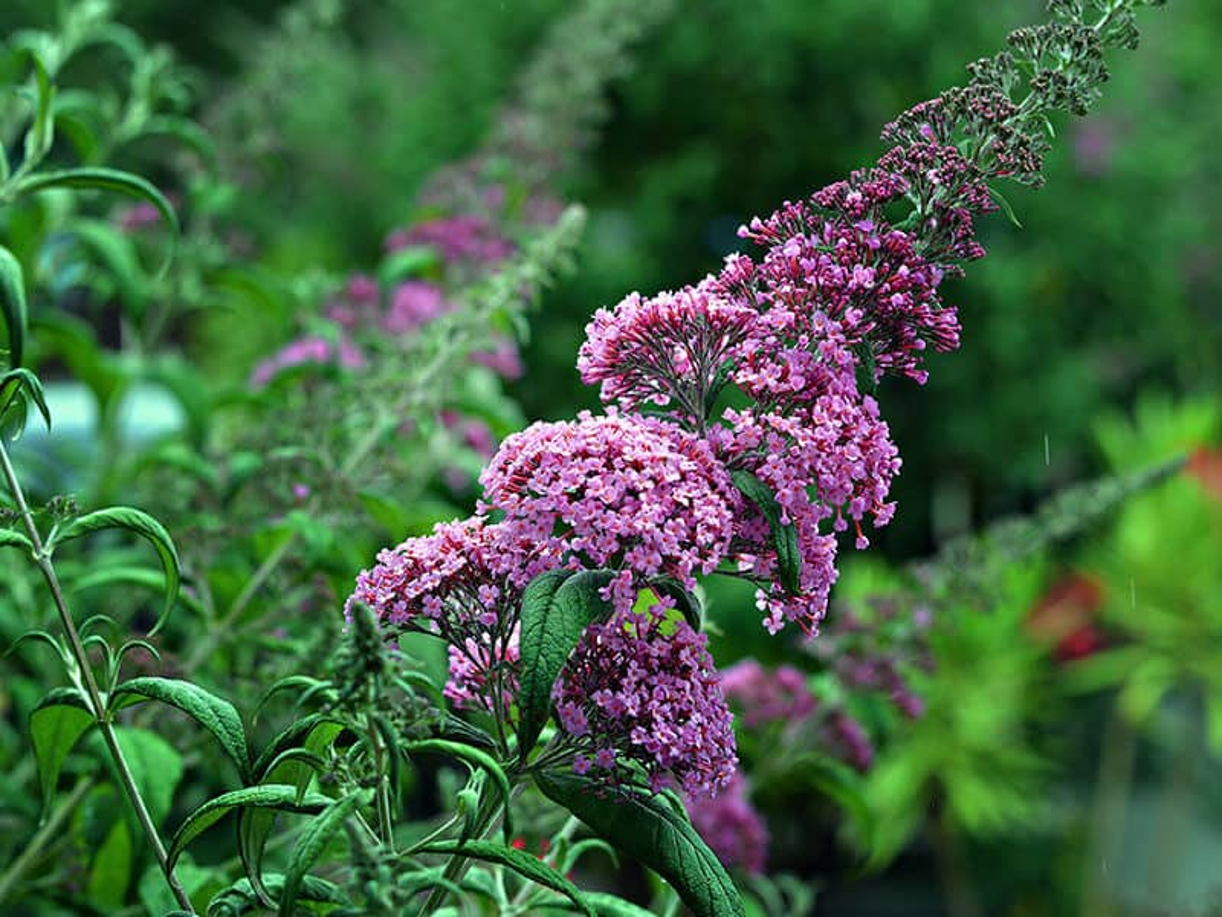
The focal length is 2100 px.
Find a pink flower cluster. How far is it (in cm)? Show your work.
Position in the image: (614, 499)
Edge pixels: (489, 468), (730, 526)
Size in the image = √((730 - 489)² + (526 - 468)²) = 248 px
Real size ≈ 5.7 cm
Distance from the camera = focal length × real size / size in the image = 2100 × 5.7 / 248 = 48.3 cm
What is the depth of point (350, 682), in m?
0.442
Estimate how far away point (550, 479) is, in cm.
48.6
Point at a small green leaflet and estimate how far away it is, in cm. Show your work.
Position in the image: (553, 639)
Edge pixels: (521, 757), (575, 573)
Size in the image = √((575 - 521)² + (757 - 573)²) = 192 px
Real size ≈ 4.2 cm
Distance from the camera = focal length × real size / size in the image = 2100 × 4.2 / 192 = 45.9 cm
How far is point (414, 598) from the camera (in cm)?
49.2
